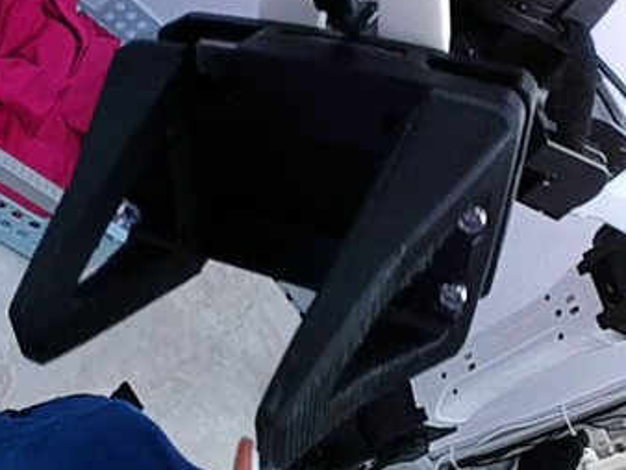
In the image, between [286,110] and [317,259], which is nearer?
[286,110]

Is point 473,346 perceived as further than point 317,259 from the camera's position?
Yes

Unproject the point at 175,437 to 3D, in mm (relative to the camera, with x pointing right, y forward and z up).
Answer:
(-107, 487, -161)

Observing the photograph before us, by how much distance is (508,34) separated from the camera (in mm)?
206

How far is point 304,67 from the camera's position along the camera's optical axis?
5.67 inches

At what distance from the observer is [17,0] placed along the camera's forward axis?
1.529 feet

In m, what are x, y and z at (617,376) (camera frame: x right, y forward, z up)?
(0.409, 0.783, -0.181)

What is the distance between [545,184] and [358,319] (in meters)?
0.16

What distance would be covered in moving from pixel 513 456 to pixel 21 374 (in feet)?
2.37

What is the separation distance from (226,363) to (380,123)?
1.558 feet

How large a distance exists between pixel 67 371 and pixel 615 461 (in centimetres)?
107.1

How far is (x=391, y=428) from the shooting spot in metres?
0.57

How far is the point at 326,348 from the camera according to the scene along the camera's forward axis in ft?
0.34

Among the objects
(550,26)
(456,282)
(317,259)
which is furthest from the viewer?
(550,26)

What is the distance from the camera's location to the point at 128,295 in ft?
0.49

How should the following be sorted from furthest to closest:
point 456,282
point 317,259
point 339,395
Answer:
1. point 317,259
2. point 456,282
3. point 339,395

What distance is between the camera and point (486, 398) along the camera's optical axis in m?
0.54

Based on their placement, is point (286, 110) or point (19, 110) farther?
point (19, 110)

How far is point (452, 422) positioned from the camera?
0.56m

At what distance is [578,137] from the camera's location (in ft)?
0.75

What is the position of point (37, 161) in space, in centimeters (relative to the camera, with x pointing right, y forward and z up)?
(-21.5, 47.5, 5.9)

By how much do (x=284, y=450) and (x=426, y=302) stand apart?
0.204ft

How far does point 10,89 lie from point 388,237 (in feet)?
1.34
